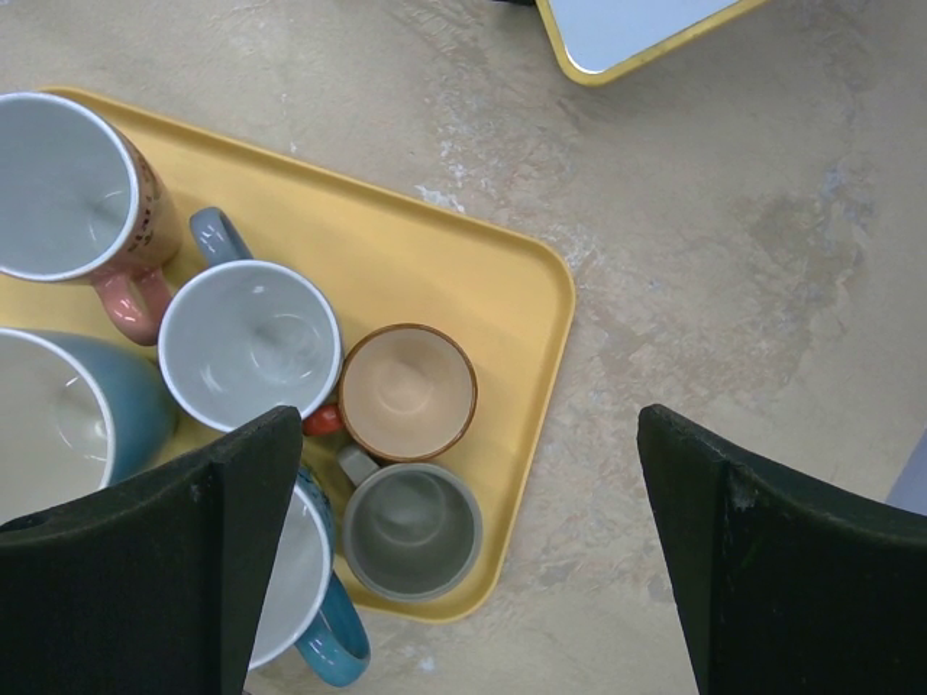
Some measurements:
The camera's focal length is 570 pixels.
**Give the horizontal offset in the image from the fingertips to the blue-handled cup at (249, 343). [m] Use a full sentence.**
To be in line with the blue-handled cup at (249, 343), the fingertips should slide 0.103 m to the left.

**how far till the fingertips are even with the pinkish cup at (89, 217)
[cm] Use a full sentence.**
Ignoring sideways offset, the pinkish cup at (89, 217) is ahead of the fingertips along the gripper's axis by 14.4 cm.

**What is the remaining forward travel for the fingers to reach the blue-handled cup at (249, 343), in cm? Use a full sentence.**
Counting only the direction the gripper points, the blue-handled cup at (249, 343) is ahead of the jaw tips by 8.8 cm.

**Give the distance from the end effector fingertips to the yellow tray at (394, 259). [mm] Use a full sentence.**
Measured from the fingertips, the yellow tray at (394, 259) is 185 mm away.

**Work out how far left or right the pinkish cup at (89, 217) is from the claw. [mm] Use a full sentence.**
Measured left/right from the fingertips, the pinkish cup at (89, 217) sits 187 mm to the left.

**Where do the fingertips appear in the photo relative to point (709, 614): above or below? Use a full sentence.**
The fingertips appear above point (709, 614) in the photo.

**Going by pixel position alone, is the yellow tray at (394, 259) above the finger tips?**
Yes.

